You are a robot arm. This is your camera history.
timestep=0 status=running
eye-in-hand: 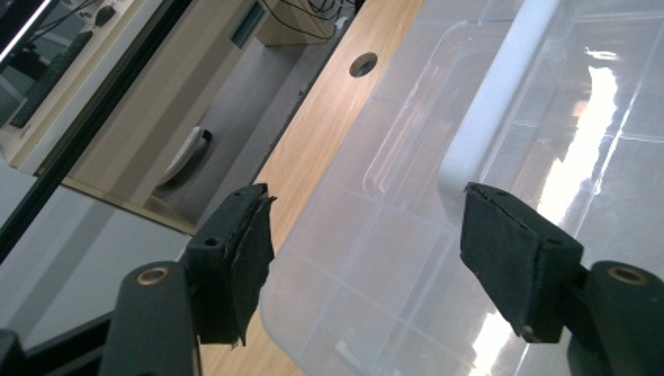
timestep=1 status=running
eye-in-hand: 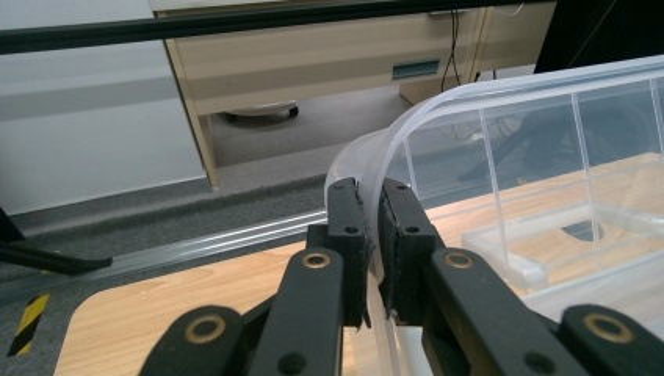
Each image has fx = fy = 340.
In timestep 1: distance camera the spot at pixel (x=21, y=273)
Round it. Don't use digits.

Four feet

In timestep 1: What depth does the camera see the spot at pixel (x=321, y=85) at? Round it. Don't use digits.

Four feet

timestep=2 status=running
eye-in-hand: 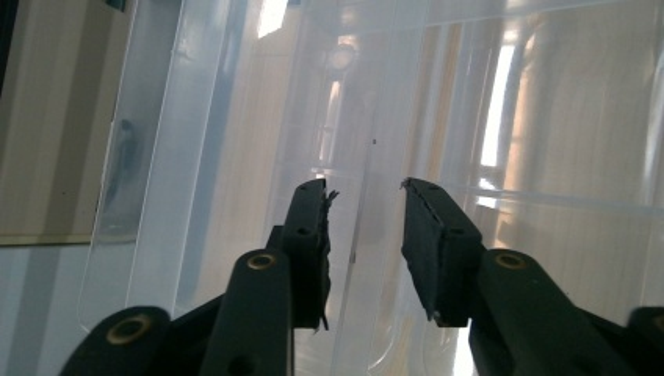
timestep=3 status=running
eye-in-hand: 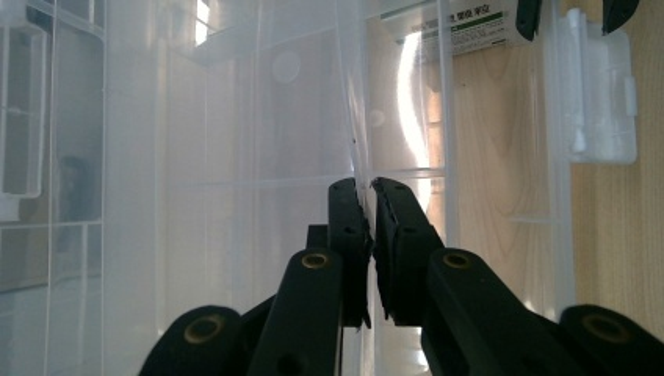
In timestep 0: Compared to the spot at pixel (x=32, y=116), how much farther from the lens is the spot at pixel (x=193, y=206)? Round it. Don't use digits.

Two feet

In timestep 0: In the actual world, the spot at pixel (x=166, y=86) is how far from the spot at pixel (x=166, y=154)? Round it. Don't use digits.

One foot

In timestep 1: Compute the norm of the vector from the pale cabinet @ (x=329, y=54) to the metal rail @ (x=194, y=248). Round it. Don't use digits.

Three feet

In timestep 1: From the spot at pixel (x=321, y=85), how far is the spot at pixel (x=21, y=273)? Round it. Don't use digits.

Four feet

